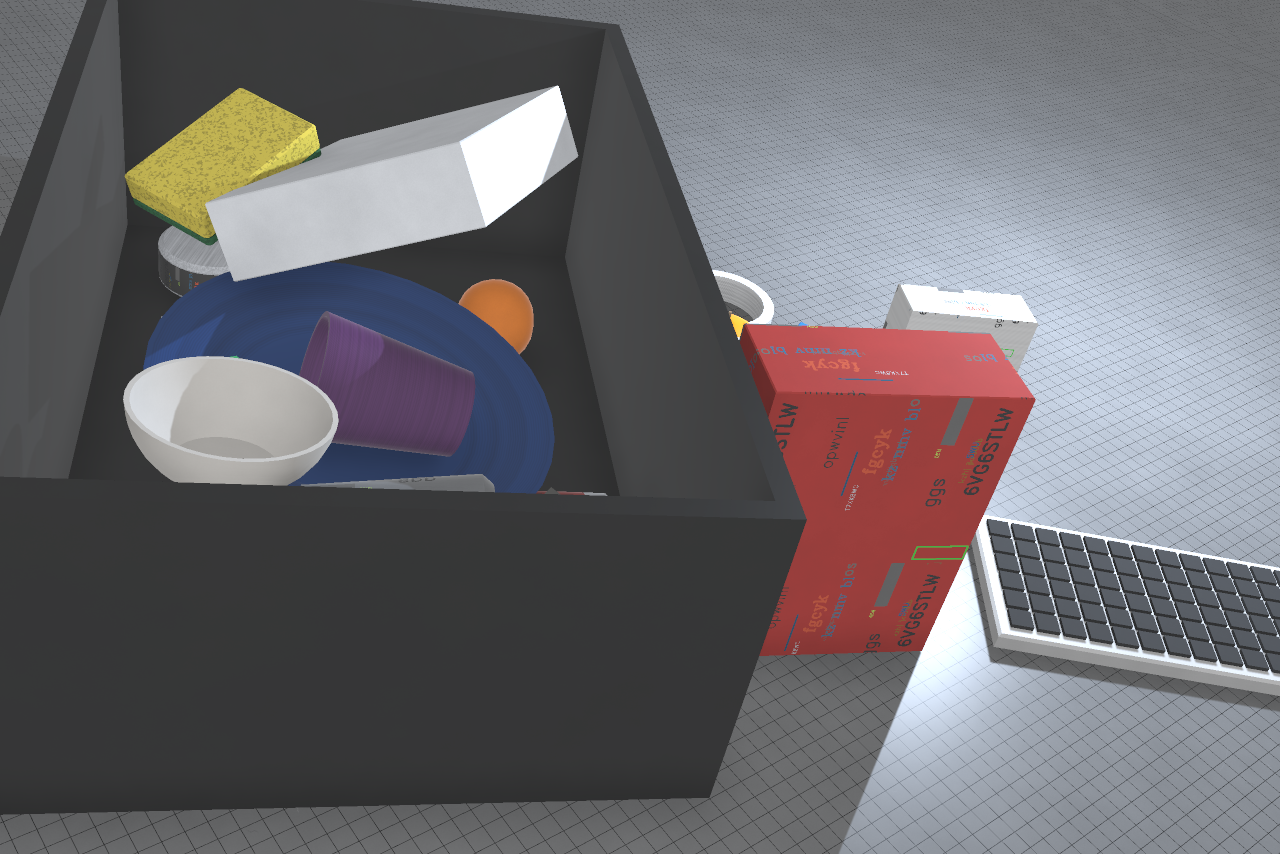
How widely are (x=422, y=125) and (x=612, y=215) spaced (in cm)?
16.0

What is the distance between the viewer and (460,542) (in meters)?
0.642

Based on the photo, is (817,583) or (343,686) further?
(817,583)

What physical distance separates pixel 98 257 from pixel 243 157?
14.5 cm

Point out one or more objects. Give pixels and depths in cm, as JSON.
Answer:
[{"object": "cup", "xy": [388, 389], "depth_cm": 83.2}]

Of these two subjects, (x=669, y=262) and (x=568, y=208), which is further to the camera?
(x=568, y=208)

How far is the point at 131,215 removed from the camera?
3.768ft

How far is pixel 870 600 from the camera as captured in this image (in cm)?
88.6

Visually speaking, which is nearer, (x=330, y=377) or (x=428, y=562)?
(x=428, y=562)

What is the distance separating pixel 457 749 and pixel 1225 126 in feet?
4.987

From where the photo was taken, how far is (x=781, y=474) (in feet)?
2.279

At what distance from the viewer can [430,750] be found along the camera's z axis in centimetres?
73.3

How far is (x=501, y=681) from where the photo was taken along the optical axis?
0.708 m

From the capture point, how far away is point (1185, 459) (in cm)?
118.0

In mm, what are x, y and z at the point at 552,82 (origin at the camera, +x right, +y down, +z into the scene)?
(-72, -285, 1136)

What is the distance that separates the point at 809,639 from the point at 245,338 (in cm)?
42.0

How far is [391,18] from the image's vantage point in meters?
1.080

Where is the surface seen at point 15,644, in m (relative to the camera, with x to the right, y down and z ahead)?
(-0.289, 0.101, 0.636)
